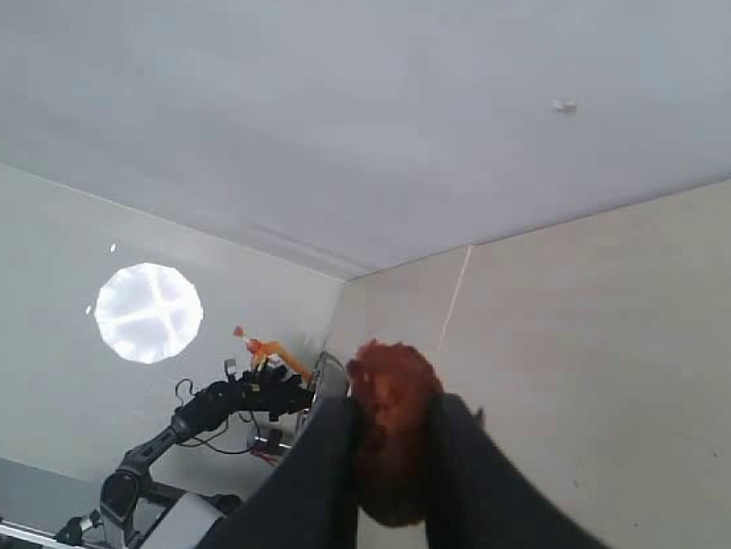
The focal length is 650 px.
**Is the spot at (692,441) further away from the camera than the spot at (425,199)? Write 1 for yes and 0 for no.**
0

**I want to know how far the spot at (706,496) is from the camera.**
36.0 cm, roughly.

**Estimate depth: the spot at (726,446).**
That's 35.9 cm.

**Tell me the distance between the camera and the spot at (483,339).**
The depth is 76.0 cm.

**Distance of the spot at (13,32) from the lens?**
67.2 cm.

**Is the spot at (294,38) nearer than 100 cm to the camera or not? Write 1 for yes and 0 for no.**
1

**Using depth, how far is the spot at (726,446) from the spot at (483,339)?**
approx 40.7 cm

